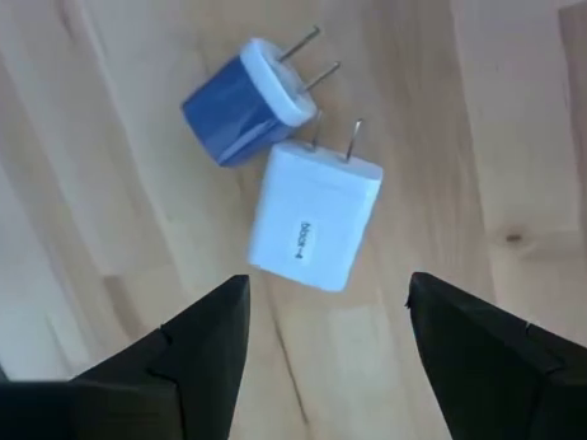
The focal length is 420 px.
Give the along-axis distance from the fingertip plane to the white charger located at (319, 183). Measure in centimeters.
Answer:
roughly 3.8cm
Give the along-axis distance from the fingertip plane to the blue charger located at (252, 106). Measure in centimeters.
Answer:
roughly 4.1cm
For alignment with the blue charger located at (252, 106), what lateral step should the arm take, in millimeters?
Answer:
left: 26mm
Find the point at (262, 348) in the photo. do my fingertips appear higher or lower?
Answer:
higher
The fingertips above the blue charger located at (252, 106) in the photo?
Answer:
no
